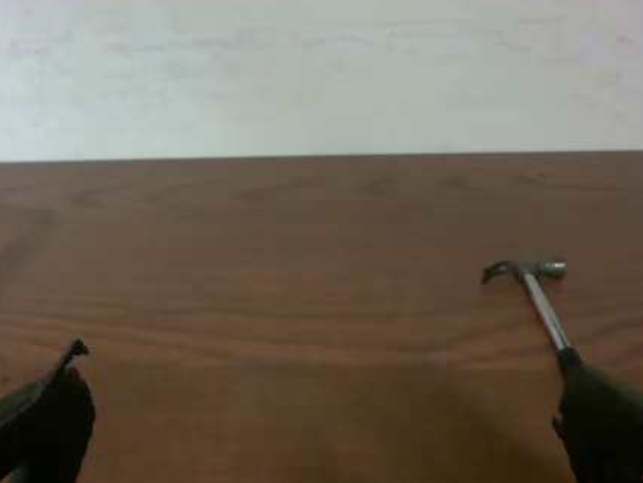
the surface at (489,468) ↔ the surface at (262,364) distance	15 centimetres.
the surface at (295,312) ↔ the surface at (365,88) distance	30 centimetres.
the surface at (34,146) ↔ the surface at (490,279) distance	58 centimetres.
excess range of the surface at (34,146) relative to the surface at (489,468)	37 centimetres.
viewer distance to the surface at (365,88)	56 centimetres.
